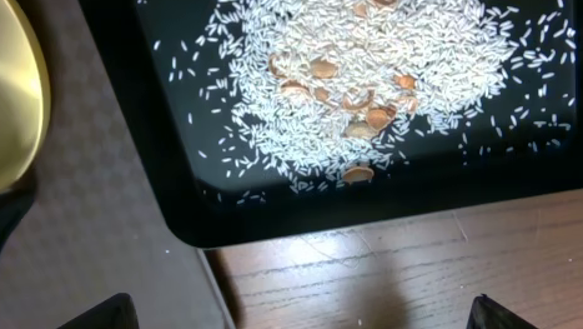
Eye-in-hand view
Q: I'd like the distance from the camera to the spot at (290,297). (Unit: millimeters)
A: approximately 317 millimeters
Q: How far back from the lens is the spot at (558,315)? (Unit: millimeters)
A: approximately 290 millimeters
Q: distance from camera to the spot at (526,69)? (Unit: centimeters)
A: approximately 23.5 centimeters
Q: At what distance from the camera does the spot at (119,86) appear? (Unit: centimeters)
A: approximately 24.2 centimeters
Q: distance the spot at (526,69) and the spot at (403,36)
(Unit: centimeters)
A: approximately 7.4 centimeters
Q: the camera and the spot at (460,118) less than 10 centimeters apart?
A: no
